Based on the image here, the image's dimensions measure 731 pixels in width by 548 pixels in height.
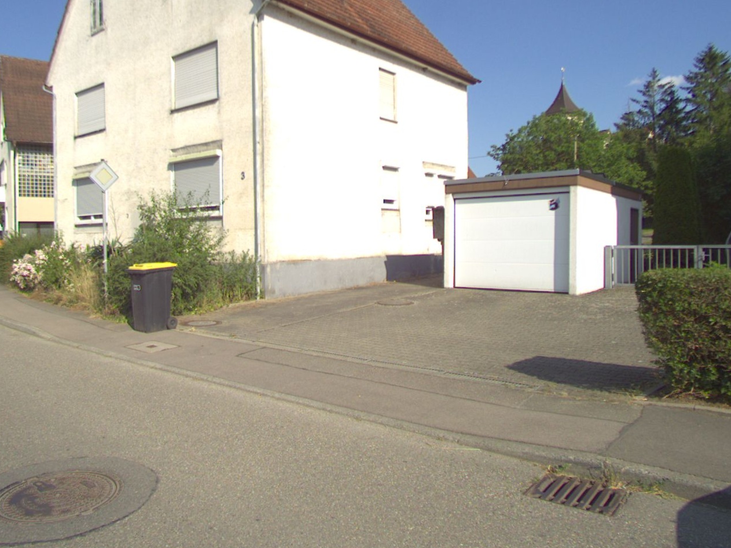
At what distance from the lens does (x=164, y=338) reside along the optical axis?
349 inches

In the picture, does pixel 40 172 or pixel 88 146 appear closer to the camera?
pixel 88 146

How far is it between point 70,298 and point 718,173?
19.8 metres

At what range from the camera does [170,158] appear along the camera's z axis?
47.4 ft

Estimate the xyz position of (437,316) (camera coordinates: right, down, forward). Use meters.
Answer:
(1.24, 0.72, 10.52)

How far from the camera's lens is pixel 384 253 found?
16.4 m

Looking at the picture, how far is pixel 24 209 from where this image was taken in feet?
94.6

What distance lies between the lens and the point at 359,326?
383 inches

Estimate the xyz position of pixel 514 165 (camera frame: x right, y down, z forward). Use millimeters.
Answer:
(17361, -12506, 70483)

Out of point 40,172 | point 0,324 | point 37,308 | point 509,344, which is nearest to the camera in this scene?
point 509,344

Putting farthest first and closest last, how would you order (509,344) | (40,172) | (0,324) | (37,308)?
1. (40,172)
2. (37,308)
3. (0,324)
4. (509,344)

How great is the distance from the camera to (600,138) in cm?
7192

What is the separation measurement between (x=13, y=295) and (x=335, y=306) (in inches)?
395

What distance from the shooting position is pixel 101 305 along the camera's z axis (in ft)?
35.1

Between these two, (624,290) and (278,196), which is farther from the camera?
(624,290)

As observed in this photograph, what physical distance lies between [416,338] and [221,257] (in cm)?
641

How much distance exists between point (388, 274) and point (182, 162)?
254 inches

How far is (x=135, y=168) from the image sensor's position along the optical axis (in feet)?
50.2

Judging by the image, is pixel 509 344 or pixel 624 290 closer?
pixel 509 344

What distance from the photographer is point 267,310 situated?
11.7 metres

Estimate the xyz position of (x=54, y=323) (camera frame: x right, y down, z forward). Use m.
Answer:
(-5.92, 0.93, 10.41)

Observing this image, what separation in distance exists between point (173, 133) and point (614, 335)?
35.8 feet

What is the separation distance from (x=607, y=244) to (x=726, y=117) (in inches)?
2646
